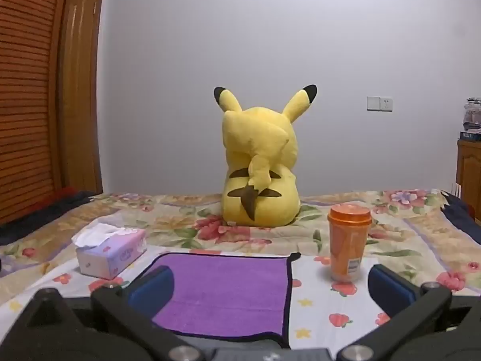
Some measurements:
In image terms, the vertical direction the yellow Pikachu plush must move to reach the tissue box at pixel x=104, y=261 is down.
the depth move for the orange cup to reach the yellow Pikachu plush, relative to the camera, is farther
from the camera's view, the orange cup is, relative to the tissue box at pixel x=104, y=261, on the right.
Since the yellow Pikachu plush won't move, the tissue box at pixel x=104, y=261 must go to the right in the image to meet it.
Vertical direction in the photo, the orange cup to the yellow Pikachu plush: up.
